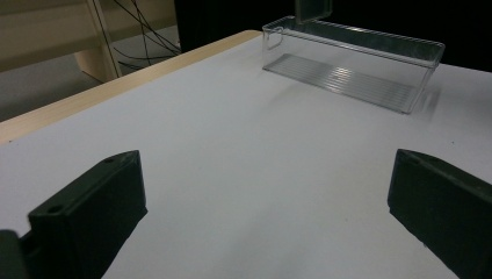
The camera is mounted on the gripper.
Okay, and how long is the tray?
~25.4 centimeters

